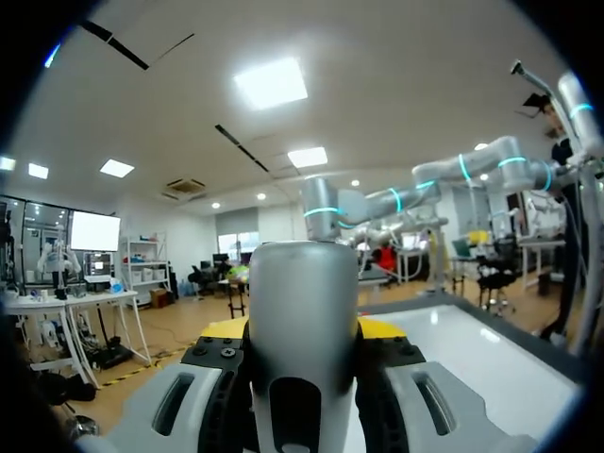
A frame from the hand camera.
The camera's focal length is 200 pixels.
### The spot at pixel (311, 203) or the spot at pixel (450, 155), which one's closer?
The spot at pixel (311, 203)

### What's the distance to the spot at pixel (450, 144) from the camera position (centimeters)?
About 269 cm

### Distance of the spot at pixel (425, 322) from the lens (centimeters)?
About 48 cm

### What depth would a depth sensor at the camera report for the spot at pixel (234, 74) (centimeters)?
About 135 cm

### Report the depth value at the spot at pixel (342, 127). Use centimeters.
About 250 cm

